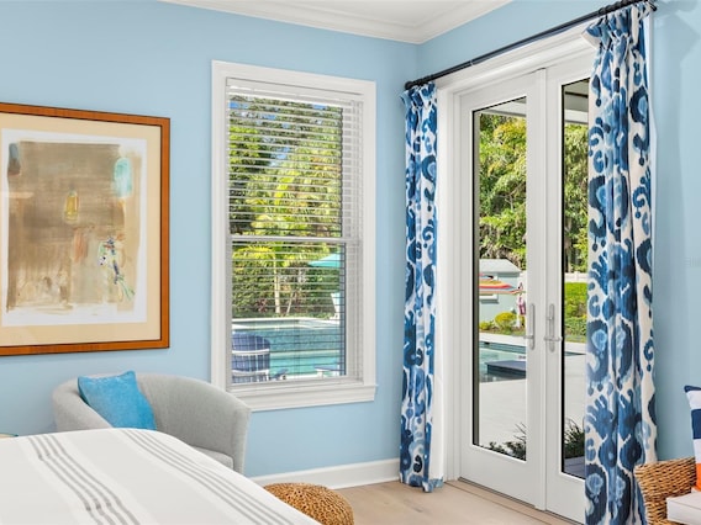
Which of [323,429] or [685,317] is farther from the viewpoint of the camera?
[323,429]

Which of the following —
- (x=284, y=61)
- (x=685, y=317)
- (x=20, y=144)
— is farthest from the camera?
(x=284, y=61)

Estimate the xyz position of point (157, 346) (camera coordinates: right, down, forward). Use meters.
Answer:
(-1.05, 0.46, 4.00)

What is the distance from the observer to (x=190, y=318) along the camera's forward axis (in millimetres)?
4107

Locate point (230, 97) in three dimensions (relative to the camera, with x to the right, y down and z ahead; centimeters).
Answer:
(-69, -95, 425)

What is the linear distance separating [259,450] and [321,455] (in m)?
0.41

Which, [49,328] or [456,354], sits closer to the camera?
[49,328]

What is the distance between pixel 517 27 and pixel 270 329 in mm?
2181

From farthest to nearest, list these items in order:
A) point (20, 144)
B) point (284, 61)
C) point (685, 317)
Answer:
point (284, 61), point (20, 144), point (685, 317)

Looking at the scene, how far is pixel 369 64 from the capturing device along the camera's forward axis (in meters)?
4.66

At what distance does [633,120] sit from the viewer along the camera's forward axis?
3.19m

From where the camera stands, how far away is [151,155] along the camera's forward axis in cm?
398

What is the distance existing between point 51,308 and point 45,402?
475 mm

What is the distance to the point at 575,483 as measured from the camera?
3.80 m

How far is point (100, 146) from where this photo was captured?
3.85 meters

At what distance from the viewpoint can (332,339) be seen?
181 inches

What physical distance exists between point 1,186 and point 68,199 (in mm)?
316

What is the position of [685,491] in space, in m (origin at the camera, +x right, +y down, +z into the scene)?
(1.21, 0.83, 2.70)

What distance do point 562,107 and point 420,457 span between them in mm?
2188

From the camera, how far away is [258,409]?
14.0 ft

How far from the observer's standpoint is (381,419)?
15.4ft

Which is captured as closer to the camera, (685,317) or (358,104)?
(685,317)

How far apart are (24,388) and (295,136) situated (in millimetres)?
2061
